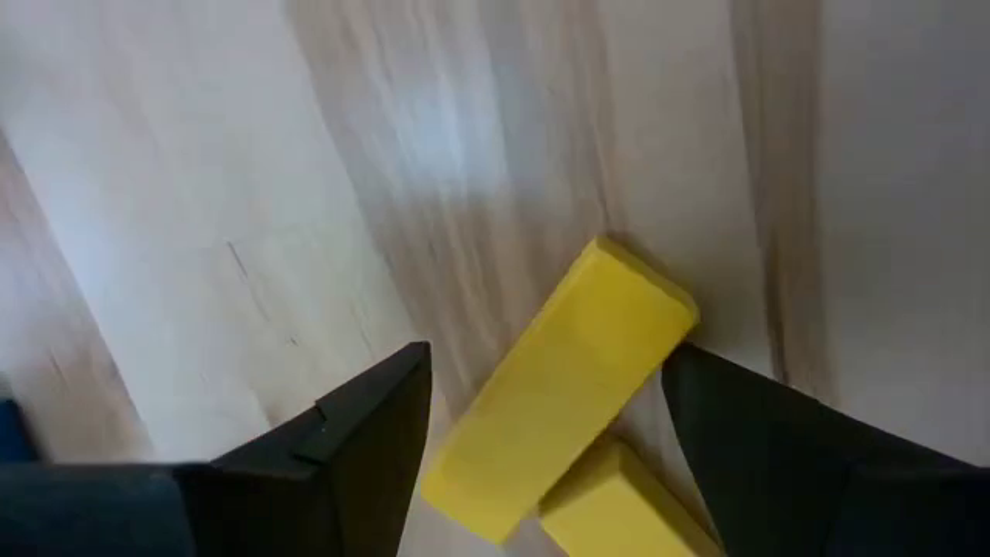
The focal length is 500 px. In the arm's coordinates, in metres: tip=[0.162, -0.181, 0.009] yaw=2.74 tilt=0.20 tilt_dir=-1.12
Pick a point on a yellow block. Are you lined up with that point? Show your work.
Yellow block: pixel (565, 379)
Where the gripper would land: (545, 370)
Error right in the image ≈ 0.004 m
Error up in the image ≈ -0.001 m
Image right, in the arm's axes = (cos(yaw), sin(yaw)) = (cos(2.74), sin(2.74)) = (-0.920, 0.391)
Image up, in the arm's axes = (-sin(yaw), cos(yaw)) = (-0.391, -0.920)
Move = error right × image right + error up × image up = 0.004 × (-0.920, 0.391) + (-0.001) × (-0.391, -0.920) = (-0.003, 0.002) m
Goal = tip + move = (0.162, -0.181) + (-0.003, 0.002) = (0.159, -0.179) m
Distance to move = √((-0.003)² + 0.002²) = 0.004 m
Lined up (within 0.02 m)? 0.004 < 0.02, so yes
